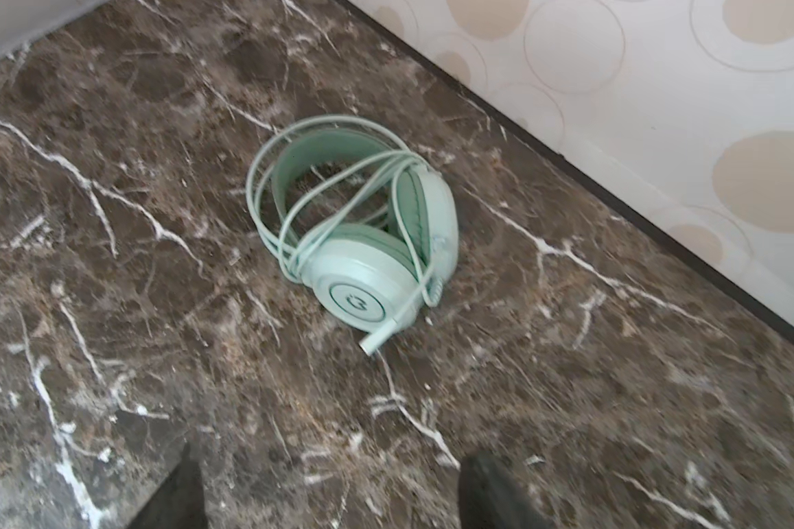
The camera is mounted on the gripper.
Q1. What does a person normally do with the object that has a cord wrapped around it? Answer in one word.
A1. Listen

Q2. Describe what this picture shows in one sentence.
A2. A pale mint-green headset with its cable wrapped around it lies on a dark brown marble-patterned surface beside a white wall decorated with beige circles.

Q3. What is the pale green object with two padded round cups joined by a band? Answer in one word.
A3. Headphones

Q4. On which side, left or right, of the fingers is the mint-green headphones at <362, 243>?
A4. Right.

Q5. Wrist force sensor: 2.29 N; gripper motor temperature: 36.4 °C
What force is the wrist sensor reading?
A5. 2.29 N

